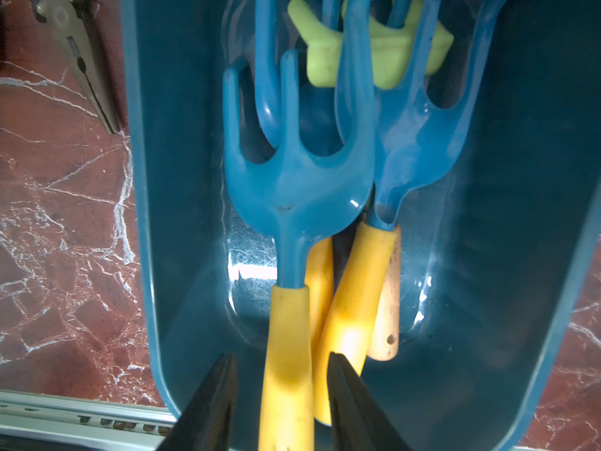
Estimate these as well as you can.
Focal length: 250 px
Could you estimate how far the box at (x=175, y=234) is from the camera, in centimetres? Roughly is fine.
The camera sees the box at (x=175, y=234) at a depth of 12 centimeters.
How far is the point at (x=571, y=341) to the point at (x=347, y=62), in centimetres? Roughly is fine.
The segment joining the point at (x=571, y=341) and the point at (x=347, y=62) has a length of 22 centimeters.
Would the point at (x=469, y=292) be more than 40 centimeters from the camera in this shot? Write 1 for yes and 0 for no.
0
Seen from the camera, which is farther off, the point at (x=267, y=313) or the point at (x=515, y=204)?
Of the point at (x=267, y=313) and the point at (x=515, y=204), the more remote from the camera is the point at (x=267, y=313).
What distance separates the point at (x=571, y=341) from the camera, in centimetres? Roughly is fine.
The distance from the camera to the point at (x=571, y=341) is 18 centimeters.
